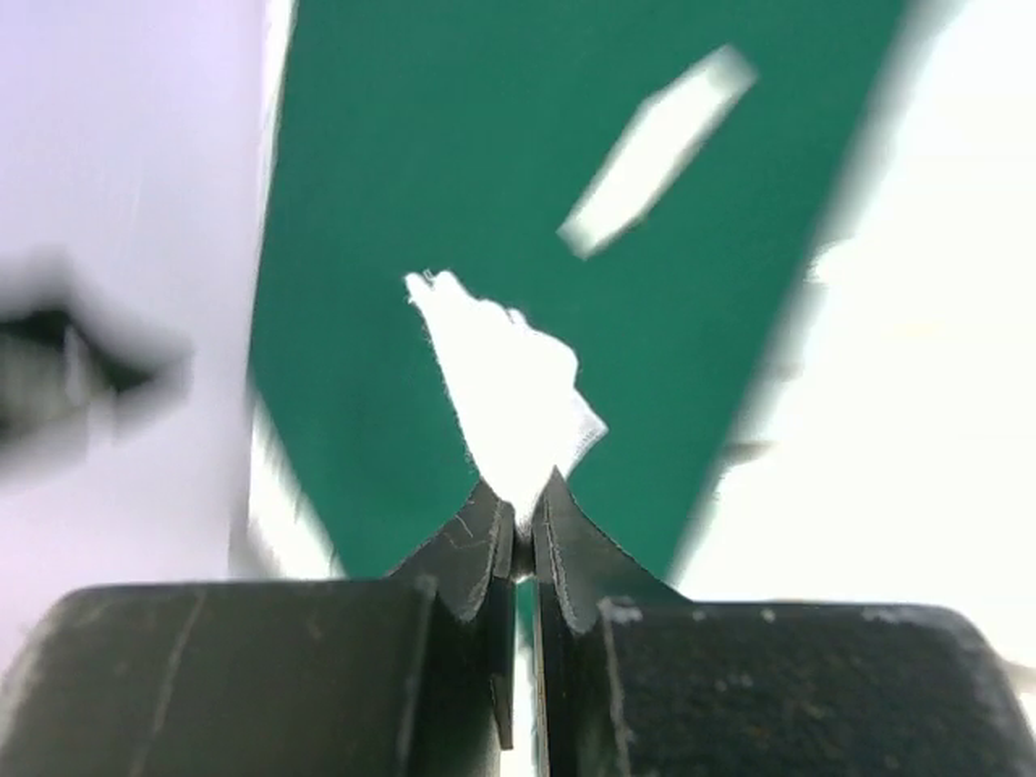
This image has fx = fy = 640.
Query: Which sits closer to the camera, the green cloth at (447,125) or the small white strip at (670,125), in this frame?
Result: The small white strip, by the look of it.
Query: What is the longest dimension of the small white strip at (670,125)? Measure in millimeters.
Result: 106 millimeters.
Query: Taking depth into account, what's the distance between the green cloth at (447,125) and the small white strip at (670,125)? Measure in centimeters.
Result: 17.9 centimeters
